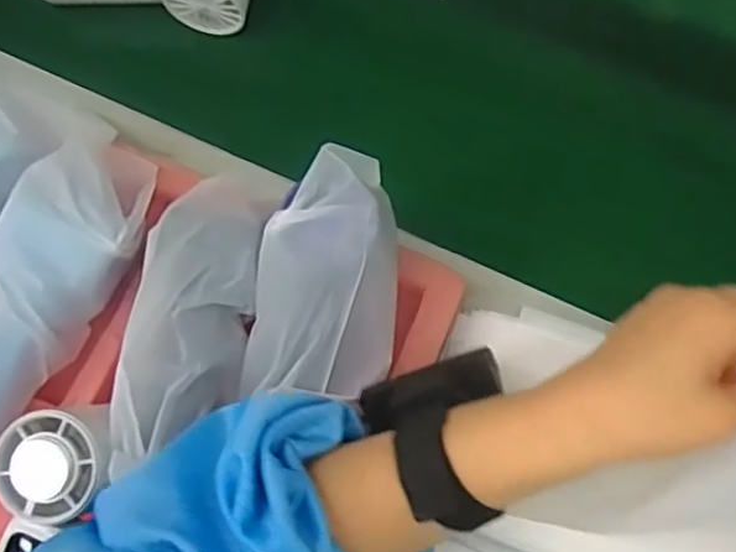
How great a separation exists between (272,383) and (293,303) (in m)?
0.04

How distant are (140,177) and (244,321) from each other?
111 millimetres

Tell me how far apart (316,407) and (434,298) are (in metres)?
0.11

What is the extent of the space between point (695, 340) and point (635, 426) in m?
0.04

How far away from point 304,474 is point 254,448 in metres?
0.03

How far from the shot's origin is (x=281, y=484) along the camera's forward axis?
0.30m

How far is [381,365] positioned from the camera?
0.40 m

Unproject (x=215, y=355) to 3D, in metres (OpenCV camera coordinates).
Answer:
(-0.076, 0.044, 0.397)

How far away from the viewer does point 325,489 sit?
0.33 meters

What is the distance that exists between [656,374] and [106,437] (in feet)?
0.84

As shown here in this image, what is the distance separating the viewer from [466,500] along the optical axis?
30.1 cm

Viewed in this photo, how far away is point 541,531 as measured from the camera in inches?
15.08

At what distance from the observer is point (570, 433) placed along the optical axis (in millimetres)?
283

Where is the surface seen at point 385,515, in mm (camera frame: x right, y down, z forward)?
(10, 111, 329)

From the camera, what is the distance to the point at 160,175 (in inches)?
18.46

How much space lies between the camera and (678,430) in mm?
276

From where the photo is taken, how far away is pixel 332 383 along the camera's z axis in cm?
38.9

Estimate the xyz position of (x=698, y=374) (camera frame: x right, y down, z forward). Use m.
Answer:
(0.138, 0.041, 0.280)
